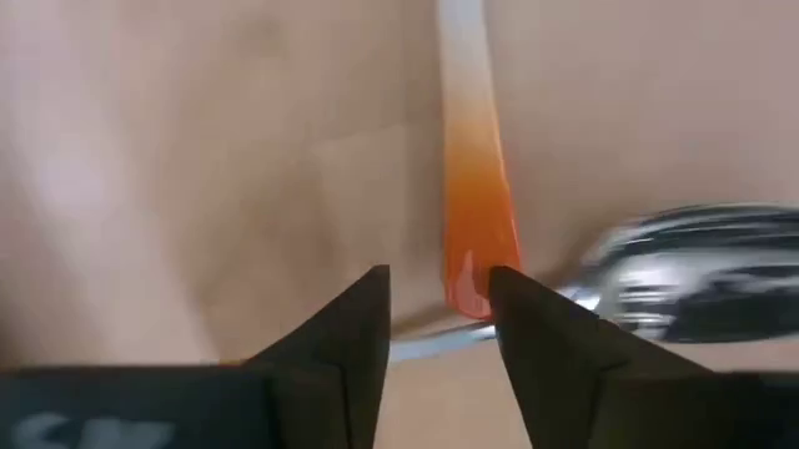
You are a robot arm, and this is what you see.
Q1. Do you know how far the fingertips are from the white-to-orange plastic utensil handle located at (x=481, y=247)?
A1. About 17 millimetres straight-line.

